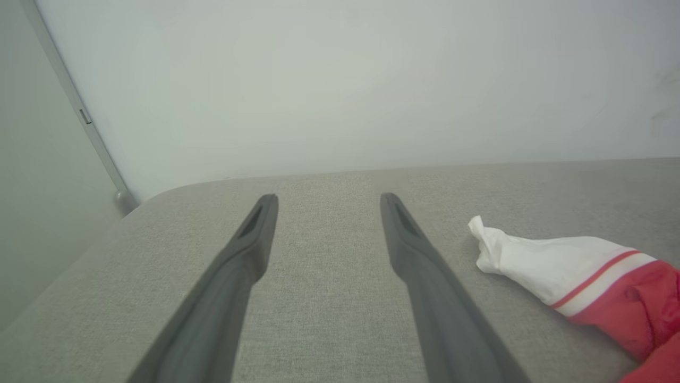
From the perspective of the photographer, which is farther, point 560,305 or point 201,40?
point 201,40

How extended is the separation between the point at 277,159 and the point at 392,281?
48.2 centimetres

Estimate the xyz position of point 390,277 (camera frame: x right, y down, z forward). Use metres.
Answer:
(0.048, 0.089, 0.242)

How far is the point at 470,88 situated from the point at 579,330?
510 mm

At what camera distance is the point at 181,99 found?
0.576 metres

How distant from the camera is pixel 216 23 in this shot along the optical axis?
1.648ft

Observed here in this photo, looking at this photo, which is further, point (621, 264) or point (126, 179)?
point (126, 179)

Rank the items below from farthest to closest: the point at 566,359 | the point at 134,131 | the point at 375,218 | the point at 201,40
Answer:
the point at 134,131 > the point at 201,40 > the point at 375,218 > the point at 566,359

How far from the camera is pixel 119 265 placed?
30.2cm

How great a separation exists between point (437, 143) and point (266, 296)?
1.743ft

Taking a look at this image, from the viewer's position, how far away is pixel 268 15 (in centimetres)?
49.8

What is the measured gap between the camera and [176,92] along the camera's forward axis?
1.865ft

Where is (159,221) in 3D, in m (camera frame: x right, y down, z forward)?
(-0.266, 0.056, 0.378)

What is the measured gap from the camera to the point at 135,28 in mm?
503

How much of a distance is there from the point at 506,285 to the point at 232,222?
322 millimetres

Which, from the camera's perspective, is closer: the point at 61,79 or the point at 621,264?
the point at 621,264

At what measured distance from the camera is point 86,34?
504 millimetres

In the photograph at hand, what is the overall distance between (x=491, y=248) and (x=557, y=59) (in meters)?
0.556

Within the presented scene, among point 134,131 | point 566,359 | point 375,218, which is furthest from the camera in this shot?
point 134,131

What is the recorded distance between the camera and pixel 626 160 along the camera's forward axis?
14.44 inches

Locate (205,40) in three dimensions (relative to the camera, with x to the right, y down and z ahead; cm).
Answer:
(-27.1, -28.9, 51.7)

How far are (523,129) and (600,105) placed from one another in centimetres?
18.5

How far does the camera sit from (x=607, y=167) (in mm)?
356
